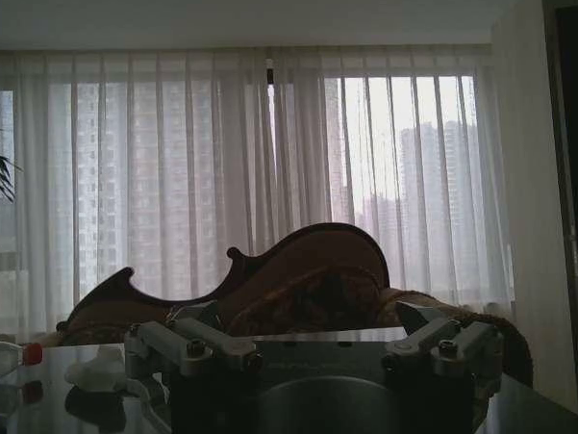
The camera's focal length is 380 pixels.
depth to point (289, 8):
7 feet.
distance between point (289, 8) and point (313, 321):
5 feet.
point (313, 321) depth from viewpoint:
5 feet.
point (293, 30) depth:
7 feet.
camera range to point (249, 14):
7 feet.
point (218, 253) depth:
8 feet.
